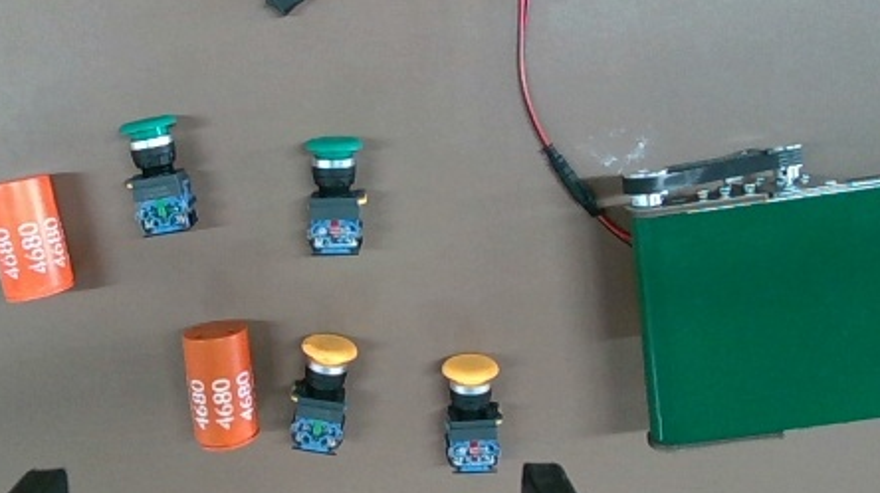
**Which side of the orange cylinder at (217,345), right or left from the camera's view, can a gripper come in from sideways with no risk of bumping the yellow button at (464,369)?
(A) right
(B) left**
B

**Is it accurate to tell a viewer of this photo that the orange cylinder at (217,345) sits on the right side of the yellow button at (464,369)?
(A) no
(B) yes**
A

